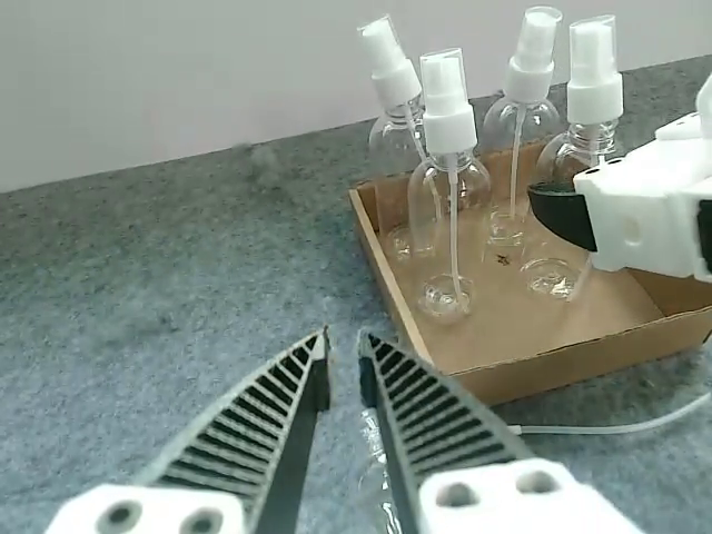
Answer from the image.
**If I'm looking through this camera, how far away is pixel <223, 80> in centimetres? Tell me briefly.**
Depth: 42.0 cm.

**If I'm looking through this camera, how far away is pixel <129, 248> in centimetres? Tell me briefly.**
Depth: 37.4 cm.

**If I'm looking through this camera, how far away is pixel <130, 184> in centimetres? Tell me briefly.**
Depth: 43.7 cm.

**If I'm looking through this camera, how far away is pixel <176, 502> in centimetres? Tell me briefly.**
Depth: 7.4 cm.

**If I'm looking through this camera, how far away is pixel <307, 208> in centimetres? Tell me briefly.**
Depth: 38.6 cm.

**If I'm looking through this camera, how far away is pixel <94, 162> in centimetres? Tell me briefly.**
Depth: 45.0 cm.

